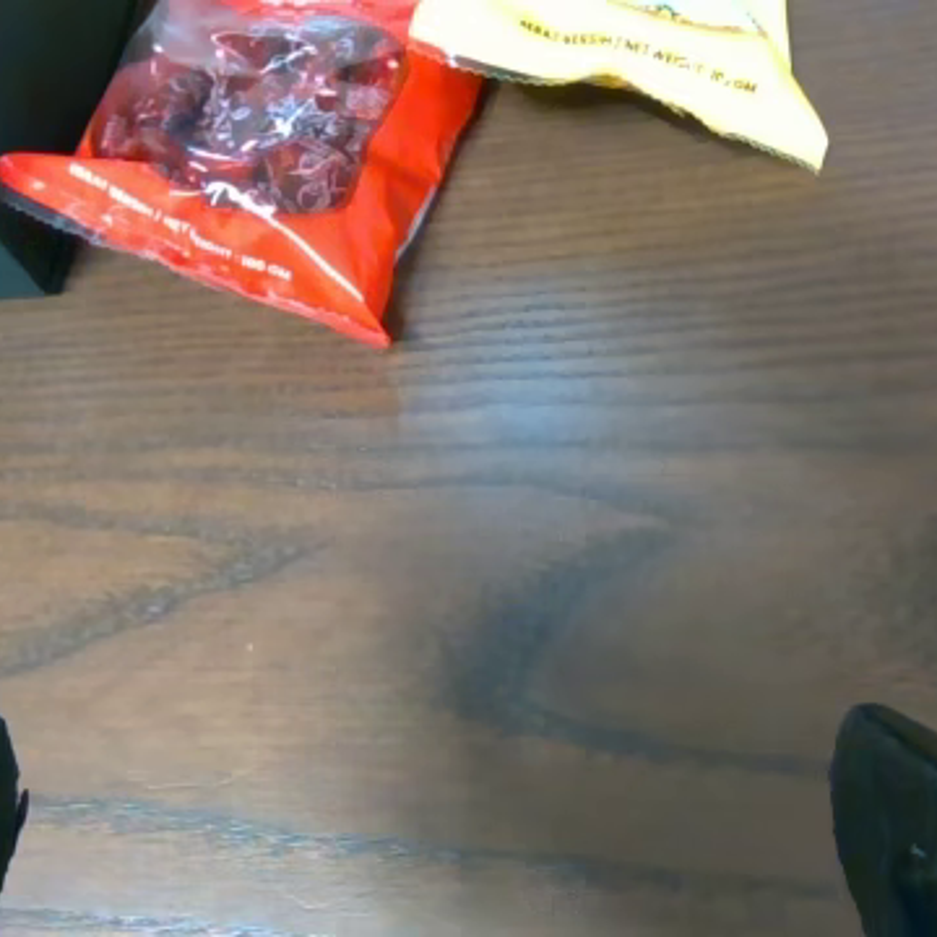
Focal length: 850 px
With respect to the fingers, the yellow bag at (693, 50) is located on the right.
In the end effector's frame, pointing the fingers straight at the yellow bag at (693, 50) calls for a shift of 6.9 cm to the right and 7.8 cm up.
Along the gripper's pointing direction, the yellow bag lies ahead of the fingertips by 16.2 cm.
